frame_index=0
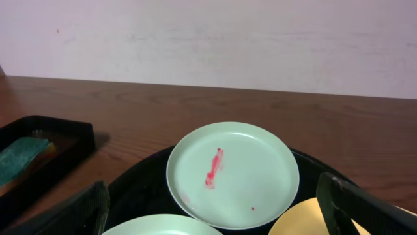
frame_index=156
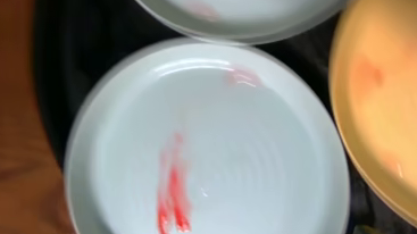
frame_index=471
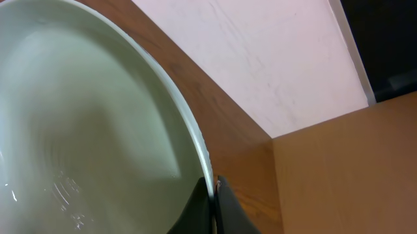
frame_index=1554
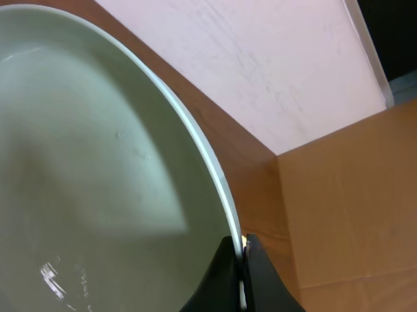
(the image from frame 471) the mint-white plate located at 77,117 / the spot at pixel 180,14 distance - 450 millimetres
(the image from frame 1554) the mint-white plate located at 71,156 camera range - 139 millimetres
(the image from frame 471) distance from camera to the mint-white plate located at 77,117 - 140 millimetres
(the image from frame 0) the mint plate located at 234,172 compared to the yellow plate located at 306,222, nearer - the yellow plate
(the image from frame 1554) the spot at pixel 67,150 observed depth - 139 millimetres
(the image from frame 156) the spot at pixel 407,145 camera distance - 223 millimetres
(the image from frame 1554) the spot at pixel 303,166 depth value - 872 millimetres
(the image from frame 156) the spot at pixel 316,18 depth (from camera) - 225 millimetres
